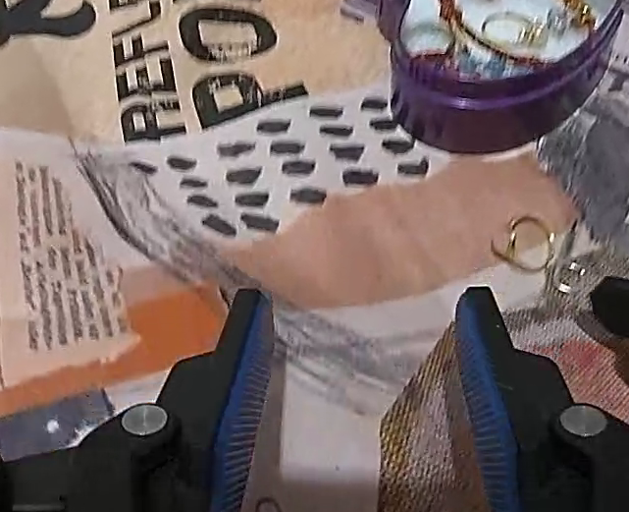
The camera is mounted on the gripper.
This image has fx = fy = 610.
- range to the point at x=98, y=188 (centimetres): 18.4
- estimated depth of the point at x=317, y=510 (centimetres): 12.7
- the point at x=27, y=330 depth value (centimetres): 14.3
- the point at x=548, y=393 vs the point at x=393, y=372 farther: point at x=393, y=372
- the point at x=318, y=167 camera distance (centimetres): 20.2
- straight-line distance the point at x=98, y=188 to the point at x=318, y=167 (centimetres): 7.3
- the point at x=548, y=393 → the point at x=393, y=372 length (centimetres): 6.8
